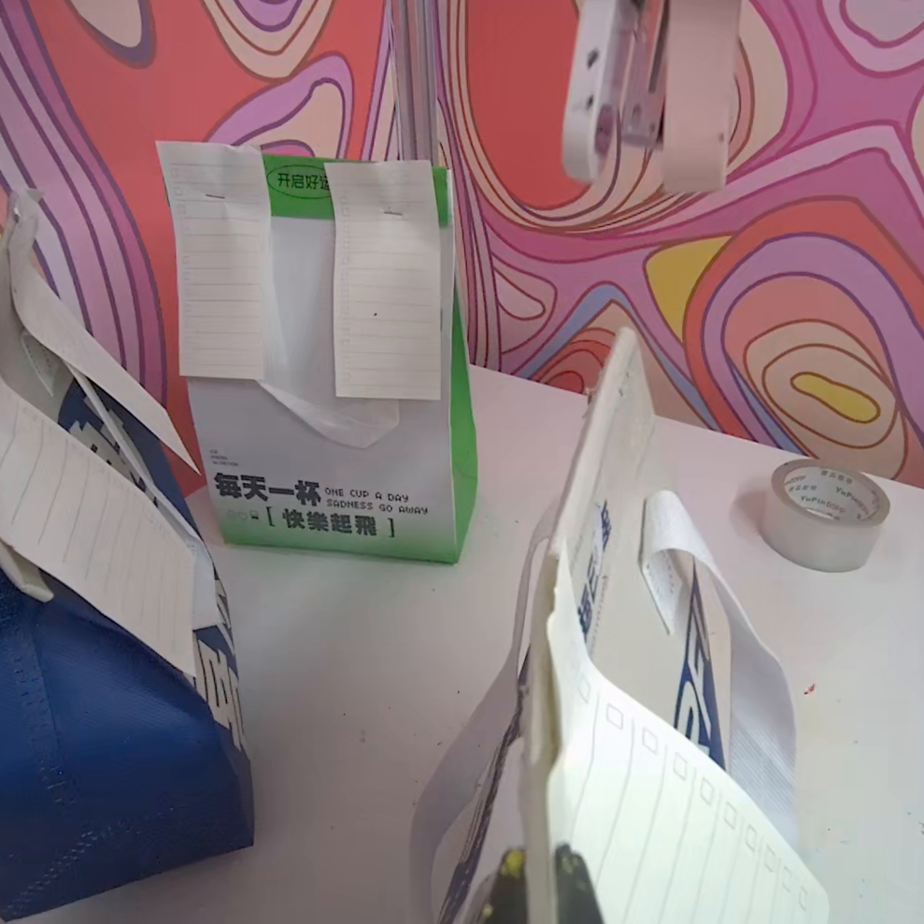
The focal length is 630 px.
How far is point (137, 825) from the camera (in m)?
0.296
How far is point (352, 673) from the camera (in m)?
0.440
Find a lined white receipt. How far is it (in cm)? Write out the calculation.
Position in the image: (389, 233)
Edge pixels: (335, 283), (440, 277)
Size in the image = √((440 − 335)² + (283 − 277)²) = 105 px
True size ≈ 7.0 cm
Distance from the camera = focal length × true size ÷ size in the image = 630 × 7.0 ÷ 105 = 42.0 cm
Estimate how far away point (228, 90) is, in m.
0.543
